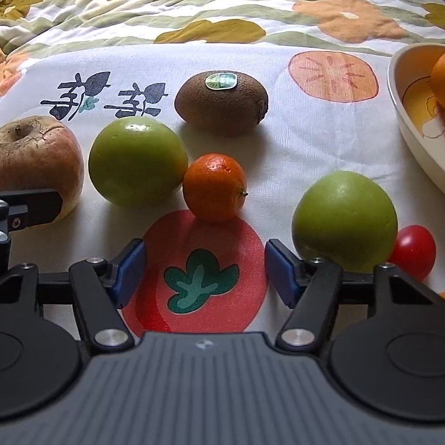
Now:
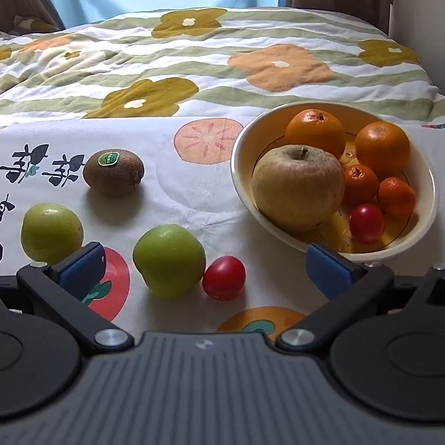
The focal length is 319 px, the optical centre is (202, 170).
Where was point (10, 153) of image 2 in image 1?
[54, 85]
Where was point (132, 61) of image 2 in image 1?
[183, 3]
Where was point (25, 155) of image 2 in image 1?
[77, 85]
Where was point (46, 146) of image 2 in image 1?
[106, 73]
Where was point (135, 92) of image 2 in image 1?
[193, 32]
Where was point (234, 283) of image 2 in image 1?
[427, 263]
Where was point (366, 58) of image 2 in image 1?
[433, 20]
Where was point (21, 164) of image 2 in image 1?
[71, 97]
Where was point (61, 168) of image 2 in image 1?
[133, 100]
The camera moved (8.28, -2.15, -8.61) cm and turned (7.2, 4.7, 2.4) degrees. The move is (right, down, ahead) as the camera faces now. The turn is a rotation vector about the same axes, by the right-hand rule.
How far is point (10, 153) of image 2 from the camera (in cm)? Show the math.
Match in image 1: (54, 85)
Lens distortion: too large to triangulate
Depth by eye: about 37.5 cm
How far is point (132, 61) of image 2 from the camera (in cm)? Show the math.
Match in image 1: (183, 3)
Lens distortion: too large to triangulate
Depth by eye: about 96.3 cm
